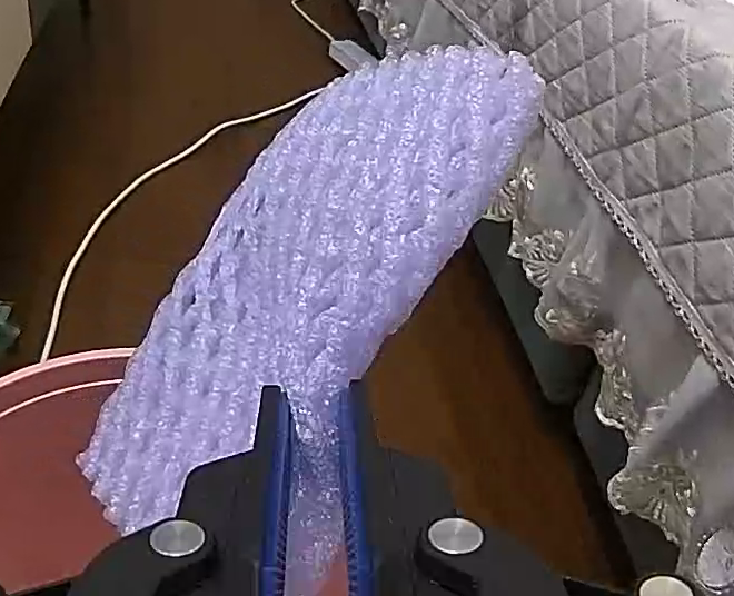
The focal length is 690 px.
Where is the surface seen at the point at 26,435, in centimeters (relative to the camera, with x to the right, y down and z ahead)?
(-16.9, 7.2, 30.8)

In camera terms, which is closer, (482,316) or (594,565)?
(594,565)

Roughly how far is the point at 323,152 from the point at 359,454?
8.0 cm

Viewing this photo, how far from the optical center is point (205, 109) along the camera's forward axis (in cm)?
103.5

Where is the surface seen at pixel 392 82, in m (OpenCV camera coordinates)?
(0.006, -0.050, 0.153)

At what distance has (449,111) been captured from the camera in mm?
138

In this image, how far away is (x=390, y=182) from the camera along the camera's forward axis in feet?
0.448

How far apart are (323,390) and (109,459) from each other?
2.39 inches

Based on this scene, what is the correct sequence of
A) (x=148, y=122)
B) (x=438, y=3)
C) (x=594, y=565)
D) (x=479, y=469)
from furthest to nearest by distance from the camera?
1. (x=148, y=122)
2. (x=438, y=3)
3. (x=479, y=469)
4. (x=594, y=565)

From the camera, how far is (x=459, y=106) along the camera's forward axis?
0.137 metres

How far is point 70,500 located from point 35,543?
0.035 metres

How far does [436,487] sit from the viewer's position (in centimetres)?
9.3

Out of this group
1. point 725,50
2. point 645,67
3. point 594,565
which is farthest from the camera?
point 594,565

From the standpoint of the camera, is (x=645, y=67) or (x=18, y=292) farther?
(x=18, y=292)

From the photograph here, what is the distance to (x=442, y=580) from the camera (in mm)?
76

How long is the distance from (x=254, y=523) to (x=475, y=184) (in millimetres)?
76

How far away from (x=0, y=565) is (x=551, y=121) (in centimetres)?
50.9

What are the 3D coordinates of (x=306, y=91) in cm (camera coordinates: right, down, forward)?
(-10.0, -34.6, 111.0)

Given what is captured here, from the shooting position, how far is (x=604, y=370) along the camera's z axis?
0.501 metres

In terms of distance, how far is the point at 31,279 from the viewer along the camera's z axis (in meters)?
0.718

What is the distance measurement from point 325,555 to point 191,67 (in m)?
1.158

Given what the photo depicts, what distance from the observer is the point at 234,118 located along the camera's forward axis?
1025mm

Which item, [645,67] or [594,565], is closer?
[645,67]
